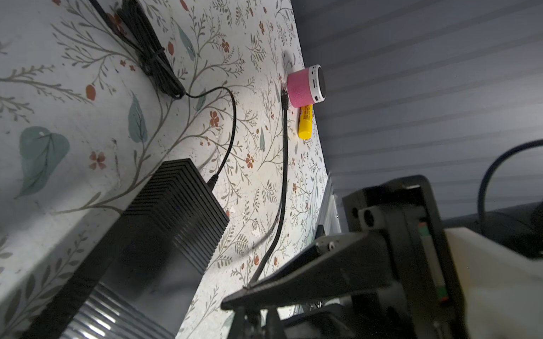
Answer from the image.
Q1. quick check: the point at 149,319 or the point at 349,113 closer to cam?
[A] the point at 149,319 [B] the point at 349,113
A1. A

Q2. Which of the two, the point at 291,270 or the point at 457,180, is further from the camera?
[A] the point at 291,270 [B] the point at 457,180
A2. B

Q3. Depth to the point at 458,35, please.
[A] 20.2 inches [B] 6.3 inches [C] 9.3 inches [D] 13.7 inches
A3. A

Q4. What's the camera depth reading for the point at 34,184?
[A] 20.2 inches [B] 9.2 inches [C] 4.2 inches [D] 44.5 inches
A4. C

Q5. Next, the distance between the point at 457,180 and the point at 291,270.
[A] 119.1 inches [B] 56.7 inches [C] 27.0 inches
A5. C

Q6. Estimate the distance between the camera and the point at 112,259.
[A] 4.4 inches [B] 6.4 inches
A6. A

